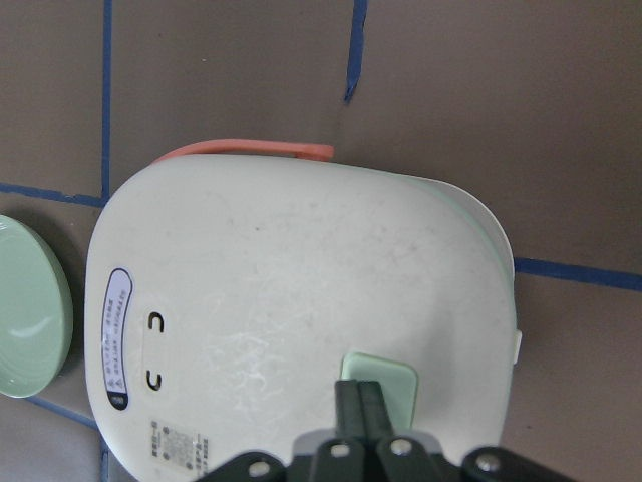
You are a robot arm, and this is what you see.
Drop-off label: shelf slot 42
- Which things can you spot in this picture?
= A white rounded container with a lid, a reddish handle-like piece, a pale green round dish, blue tape and part of a black gripper.
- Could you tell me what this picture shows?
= A robot's gripper is over a white rounded container lying on a brown surface marked with blue tape, with a pale green dish off to the left.
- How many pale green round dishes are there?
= There is one pale green round dish.
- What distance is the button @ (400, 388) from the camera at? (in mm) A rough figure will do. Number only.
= 154
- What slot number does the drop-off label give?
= Slot 42.
